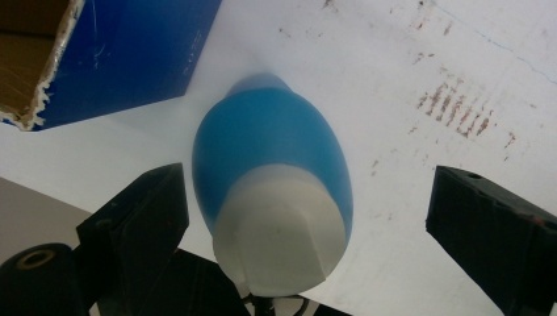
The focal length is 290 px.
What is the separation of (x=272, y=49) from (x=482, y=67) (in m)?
0.18

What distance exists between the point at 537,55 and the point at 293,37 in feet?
0.71

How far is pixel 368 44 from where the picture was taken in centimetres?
23.7

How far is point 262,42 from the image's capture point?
9.13 inches

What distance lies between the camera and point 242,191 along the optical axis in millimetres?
68

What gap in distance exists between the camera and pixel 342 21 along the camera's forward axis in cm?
23.0

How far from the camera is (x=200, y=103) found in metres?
0.24

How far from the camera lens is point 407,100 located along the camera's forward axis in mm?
253

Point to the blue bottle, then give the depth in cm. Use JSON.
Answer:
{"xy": [272, 149], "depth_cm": 8.2}

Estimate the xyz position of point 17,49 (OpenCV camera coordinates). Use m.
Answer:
(-0.139, -0.058, 0.151)

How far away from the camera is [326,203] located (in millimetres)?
68

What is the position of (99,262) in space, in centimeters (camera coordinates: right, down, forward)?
(-3.9, 2.3, 6.1)

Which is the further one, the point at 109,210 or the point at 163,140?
the point at 163,140

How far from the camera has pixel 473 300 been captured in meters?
0.34

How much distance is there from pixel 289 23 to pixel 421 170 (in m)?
0.18

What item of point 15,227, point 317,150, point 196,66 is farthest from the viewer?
point 15,227

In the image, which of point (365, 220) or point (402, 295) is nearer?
point (365, 220)

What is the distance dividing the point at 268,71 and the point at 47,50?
0.15 metres
